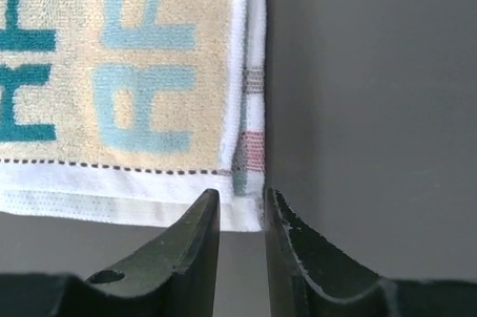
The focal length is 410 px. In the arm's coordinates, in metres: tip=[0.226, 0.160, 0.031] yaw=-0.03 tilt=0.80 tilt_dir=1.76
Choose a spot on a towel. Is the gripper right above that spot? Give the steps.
Towel: at (84, 44)
Spot straight below the gripper: (252, 187)
Gap right in the image ≈ -0.070 m
Gap up in the image ≈ 0.058 m
Image right, in the arm's axes = (cos(yaw), sin(yaw)) = (cos(-0.03), sin(-0.03)) = (1.000, -0.030)
Image up, in the arm's axes = (-sin(yaw), cos(yaw)) = (0.030, 1.000)
Move = gap right · image right + gap up · image up = -0.070 · (1.000, -0.030) + 0.058 · (0.030, 1.000) = (-0.068, 0.060) m
New position = tip + move = (0.226, 0.160) + (-0.068, 0.060) = (0.158, 0.220) m
Distance to move = √((-0.068)² + 0.060²) = 0.091 m
Lined up (within 0.02 m)? 0.091 ≥ 0.02, so no
